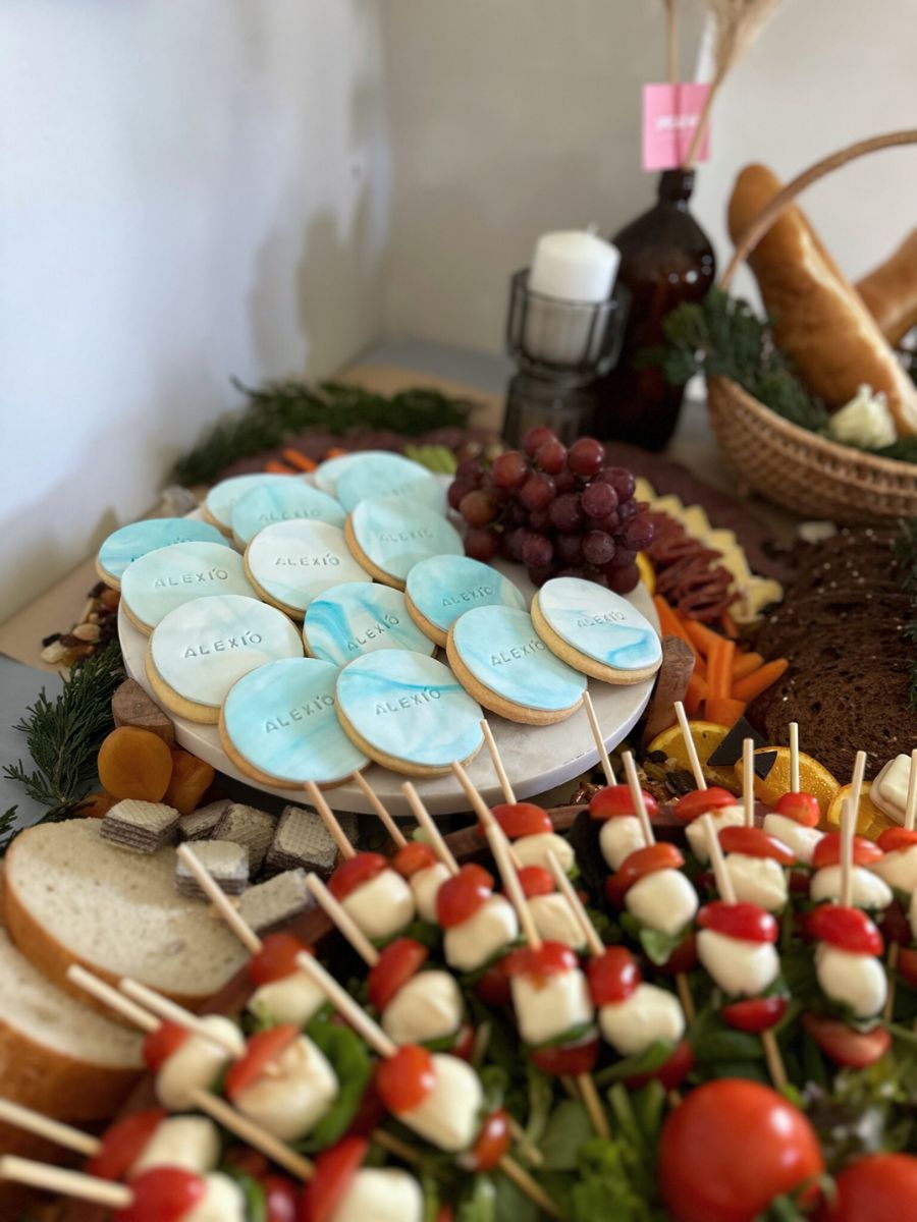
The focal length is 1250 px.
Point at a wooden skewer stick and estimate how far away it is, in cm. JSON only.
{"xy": [252, 1134], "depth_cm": 41.2}
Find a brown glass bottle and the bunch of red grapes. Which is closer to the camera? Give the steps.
Brown glass bottle: pixel (654, 292), depth ≈ 89.3 cm
Bunch of red grapes: pixel (554, 511), depth ≈ 65.0 cm
Compare the depths: 65.0 < 89.3
Closer to the camera: bunch of red grapes
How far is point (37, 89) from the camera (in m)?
0.64
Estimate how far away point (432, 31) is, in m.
1.00
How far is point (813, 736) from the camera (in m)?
0.64
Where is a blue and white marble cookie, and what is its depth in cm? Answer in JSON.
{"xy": [214, 650], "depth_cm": 58.8}
